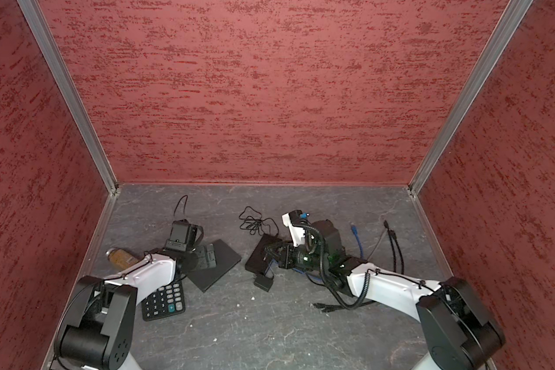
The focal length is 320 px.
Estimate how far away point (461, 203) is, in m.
1.024
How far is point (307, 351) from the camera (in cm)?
84.6
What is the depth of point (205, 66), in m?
0.906
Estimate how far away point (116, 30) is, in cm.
84.1
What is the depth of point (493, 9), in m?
0.811
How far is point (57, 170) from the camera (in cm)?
92.9
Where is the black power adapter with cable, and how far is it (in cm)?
(251, 218), 113.1 cm
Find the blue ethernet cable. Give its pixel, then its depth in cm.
(352, 226), 111.4 cm
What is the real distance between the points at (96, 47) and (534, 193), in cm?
118.1
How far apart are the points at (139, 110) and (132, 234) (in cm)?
41.2
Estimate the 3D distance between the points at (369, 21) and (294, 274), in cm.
72.9
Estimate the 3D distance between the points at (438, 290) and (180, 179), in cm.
98.7
